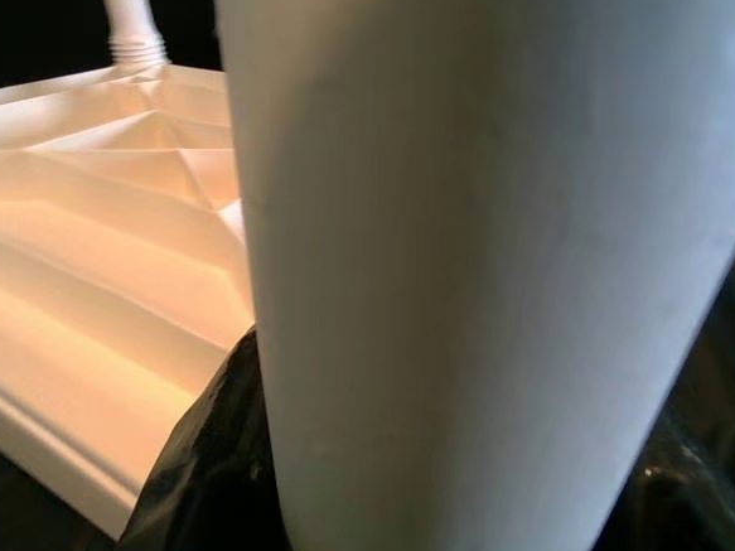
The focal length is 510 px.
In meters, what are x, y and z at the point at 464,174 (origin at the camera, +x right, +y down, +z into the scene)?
(0.009, -0.009, 0.047)

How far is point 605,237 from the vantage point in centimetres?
4.9

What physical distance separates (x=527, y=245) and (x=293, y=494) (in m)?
0.040

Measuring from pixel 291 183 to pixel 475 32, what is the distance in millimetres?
24

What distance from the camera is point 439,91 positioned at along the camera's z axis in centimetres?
4.5

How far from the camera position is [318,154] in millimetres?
52

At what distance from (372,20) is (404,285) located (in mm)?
25

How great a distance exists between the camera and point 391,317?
0.180ft

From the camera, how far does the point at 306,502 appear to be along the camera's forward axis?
0.060 metres

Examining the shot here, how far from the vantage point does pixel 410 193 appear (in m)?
0.049

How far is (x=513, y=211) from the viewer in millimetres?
48

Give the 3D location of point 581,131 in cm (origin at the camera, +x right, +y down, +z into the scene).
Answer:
(1.9, -1.3, 4.5)

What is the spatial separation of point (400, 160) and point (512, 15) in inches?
0.60

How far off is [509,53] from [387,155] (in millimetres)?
14

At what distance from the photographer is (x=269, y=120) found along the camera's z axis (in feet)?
0.175

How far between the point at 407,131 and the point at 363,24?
0.033ft

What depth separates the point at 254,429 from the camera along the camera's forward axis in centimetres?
6.2

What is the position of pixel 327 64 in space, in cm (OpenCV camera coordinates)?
(-0.4, -2.0, 4.8)
